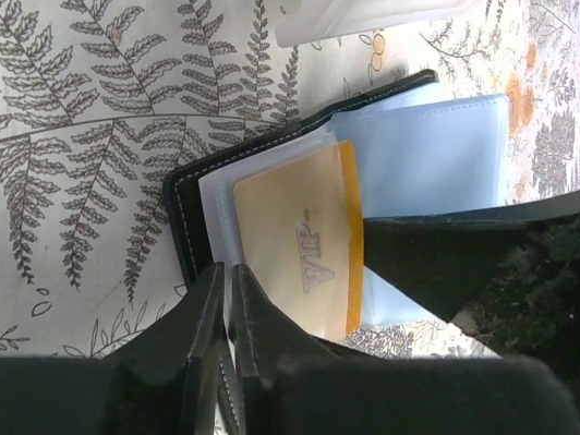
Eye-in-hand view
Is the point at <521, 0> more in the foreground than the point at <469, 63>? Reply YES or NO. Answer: NO
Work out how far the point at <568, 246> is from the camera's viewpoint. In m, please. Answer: It's about 0.144m away.
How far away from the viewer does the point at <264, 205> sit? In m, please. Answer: Looks like 0.151m.
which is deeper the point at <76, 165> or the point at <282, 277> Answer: The point at <282, 277>.
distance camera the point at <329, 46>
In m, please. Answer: 0.188m, roughly.
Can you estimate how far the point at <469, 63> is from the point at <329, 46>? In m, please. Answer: Somewhere around 0.145m.
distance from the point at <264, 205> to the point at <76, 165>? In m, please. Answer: My estimate is 0.060m.
